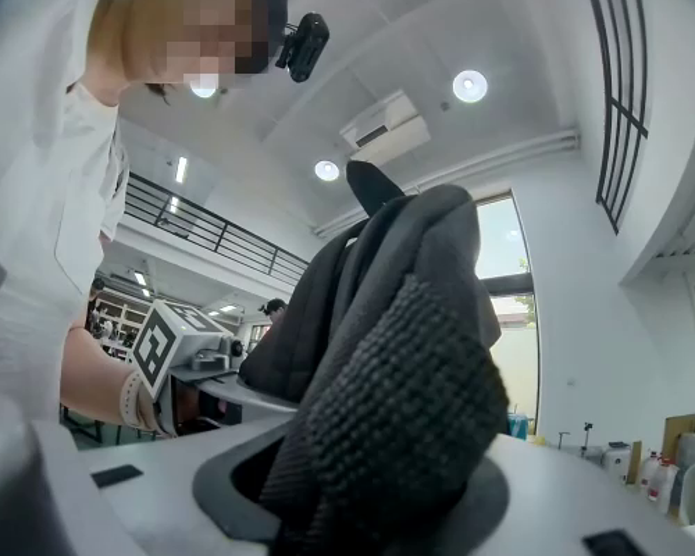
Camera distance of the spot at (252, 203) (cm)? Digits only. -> 421.7
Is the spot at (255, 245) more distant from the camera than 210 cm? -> Yes.
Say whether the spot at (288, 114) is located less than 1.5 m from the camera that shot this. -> No.
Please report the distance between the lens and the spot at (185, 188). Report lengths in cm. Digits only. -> 341.6
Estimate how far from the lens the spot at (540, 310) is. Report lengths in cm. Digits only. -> 210.2
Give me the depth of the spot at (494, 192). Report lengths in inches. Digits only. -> 124.9
